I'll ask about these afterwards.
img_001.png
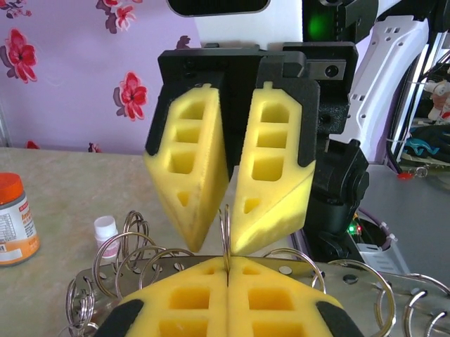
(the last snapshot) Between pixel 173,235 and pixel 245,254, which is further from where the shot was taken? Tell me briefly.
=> pixel 173,235
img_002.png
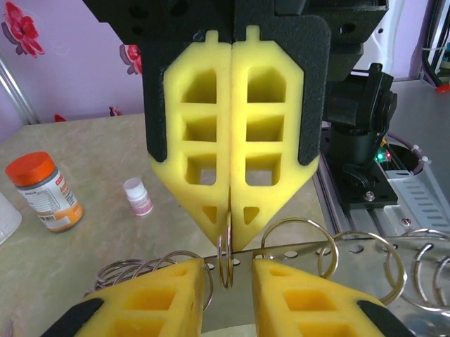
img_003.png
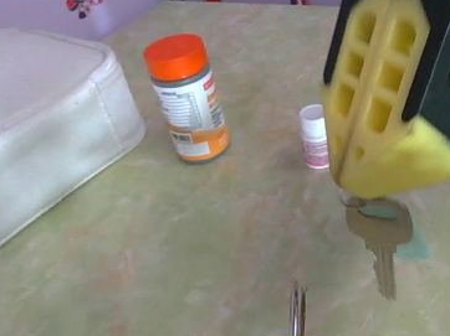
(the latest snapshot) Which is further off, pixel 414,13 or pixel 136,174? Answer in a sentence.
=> Pixel 136,174, it's more distant.
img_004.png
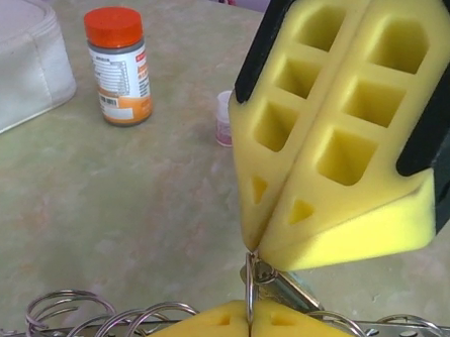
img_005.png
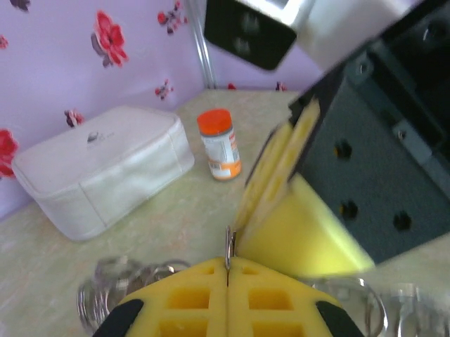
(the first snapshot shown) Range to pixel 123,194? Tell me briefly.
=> 20.5 in or so.
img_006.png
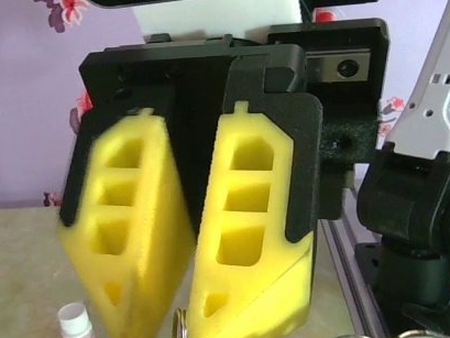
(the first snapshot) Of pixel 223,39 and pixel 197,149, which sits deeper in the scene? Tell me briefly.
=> Farther: pixel 223,39
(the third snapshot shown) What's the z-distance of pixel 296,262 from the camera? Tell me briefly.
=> About 13.7 in from the camera.
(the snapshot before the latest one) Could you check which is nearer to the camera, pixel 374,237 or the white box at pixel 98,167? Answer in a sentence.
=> I'd say pixel 374,237.
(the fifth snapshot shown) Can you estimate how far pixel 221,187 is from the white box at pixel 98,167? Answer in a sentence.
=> That's roughly 7.3 in.
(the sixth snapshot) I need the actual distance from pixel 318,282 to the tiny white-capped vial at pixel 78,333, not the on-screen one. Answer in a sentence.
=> They're about 10.2 in apart.
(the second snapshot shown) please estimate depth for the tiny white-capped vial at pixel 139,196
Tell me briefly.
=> Approximately 15.1 in.
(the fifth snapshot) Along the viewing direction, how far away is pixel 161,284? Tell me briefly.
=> Maybe 2.8 in.
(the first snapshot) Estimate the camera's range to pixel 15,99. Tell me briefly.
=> Around 27.7 in.
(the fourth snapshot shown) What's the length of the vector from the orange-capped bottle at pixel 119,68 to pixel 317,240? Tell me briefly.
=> Somewhere around 13.4 in.
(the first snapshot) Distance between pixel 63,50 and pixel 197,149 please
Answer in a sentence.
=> That's roughly 28.3 in.
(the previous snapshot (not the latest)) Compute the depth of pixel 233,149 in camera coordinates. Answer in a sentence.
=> It's roughly 17.0 in from the lens.
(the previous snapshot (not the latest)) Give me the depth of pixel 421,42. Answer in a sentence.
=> Pixel 421,42 sits about 3.3 in away.
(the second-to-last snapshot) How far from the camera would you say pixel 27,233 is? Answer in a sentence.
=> The camera is 18.0 in from pixel 27,233.
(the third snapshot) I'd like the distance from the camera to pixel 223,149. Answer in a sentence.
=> Its depth is about 18.5 in.
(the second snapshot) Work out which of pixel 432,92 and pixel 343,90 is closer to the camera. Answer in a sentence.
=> It looks like pixel 343,90 is nearer.
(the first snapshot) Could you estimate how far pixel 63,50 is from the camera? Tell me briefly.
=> Looks like 25.7 in.
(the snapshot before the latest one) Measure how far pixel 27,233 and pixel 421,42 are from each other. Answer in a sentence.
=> My estimate is 22.0 in.
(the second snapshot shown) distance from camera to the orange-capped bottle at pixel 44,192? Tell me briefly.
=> Maybe 13.9 in.
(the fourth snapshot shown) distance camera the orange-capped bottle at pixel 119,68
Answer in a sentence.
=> The orange-capped bottle at pixel 119,68 sits about 15.0 in away.
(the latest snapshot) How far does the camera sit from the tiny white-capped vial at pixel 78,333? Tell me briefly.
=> Approximately 14.4 in.
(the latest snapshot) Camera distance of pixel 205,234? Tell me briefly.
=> Somewhere near 4.0 in.
